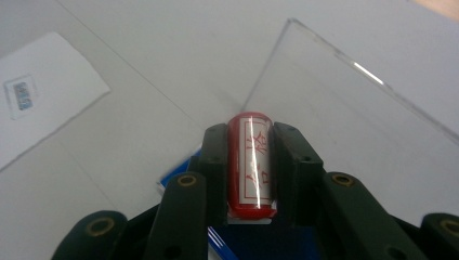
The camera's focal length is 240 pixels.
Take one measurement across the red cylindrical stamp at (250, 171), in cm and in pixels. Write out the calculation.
Physical span ≈ 4.1 cm
Opposite edges: (248, 112), (252, 219)
Apparent span = √((252 − 248)² + (219 − 112)²) = 107 px
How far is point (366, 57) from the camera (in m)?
0.248
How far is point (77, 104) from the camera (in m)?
0.211
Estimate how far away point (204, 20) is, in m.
0.263
